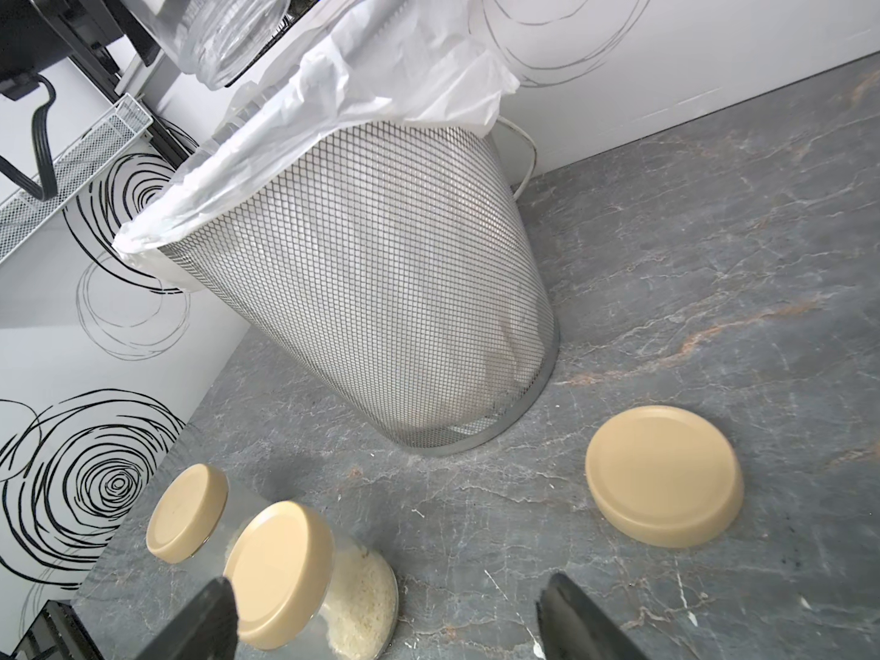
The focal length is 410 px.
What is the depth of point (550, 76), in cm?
50.5
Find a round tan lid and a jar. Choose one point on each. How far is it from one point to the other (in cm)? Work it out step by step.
Round tan lid: at (184, 520), depth ~ 35.8 cm
Jar: at (313, 586), depth ~ 25.2 cm
Difference in the image plane ~ 13.3 cm
Depth difference = 35.8 - 25.2 = 10.6 cm
Distance = sqrt(difference in the image plane**2 + depth difference**2) = sqrt(13.3**2 + 10.6**2) = 17.0 cm
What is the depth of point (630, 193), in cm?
43.8
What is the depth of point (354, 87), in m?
0.180
